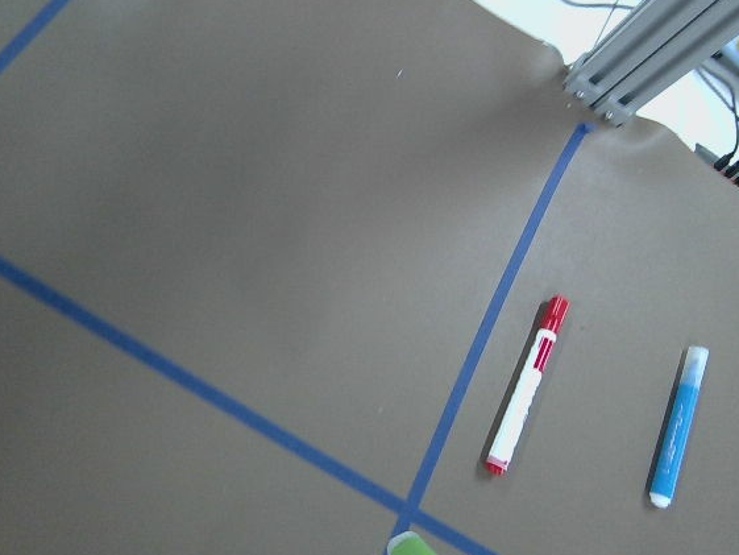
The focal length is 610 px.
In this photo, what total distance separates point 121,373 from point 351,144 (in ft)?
0.78

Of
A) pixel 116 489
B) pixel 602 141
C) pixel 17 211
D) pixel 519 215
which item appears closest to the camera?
pixel 116 489

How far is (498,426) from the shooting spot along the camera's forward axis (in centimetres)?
45.5

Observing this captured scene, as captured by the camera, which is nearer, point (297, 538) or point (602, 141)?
point (297, 538)

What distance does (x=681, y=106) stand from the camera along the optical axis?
725 mm

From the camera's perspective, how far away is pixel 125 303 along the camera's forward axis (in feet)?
1.34

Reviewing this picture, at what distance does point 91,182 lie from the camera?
421 mm

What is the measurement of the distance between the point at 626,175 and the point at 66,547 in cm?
51.5

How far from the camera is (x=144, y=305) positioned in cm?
41.1

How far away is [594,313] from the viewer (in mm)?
502

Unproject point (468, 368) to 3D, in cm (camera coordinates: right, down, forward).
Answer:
(7.5, 6.9, 46.1)

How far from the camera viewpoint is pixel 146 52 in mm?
455

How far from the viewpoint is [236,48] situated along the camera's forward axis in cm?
47.5

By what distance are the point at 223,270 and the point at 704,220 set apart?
432 mm

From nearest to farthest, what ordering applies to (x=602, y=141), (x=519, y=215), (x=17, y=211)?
(x=17, y=211) → (x=519, y=215) → (x=602, y=141)

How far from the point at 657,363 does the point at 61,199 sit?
1.561 feet

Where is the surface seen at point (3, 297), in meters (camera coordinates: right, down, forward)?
(-0.234, 0.013, 0.389)

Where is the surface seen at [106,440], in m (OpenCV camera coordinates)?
(-0.166, 0.103, 0.385)

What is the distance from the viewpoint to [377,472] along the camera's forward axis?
0.42 metres

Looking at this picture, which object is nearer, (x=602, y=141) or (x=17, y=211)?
(x=17, y=211)

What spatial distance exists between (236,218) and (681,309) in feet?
1.26

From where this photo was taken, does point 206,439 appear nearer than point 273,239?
Yes

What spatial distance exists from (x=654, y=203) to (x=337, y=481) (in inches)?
14.54
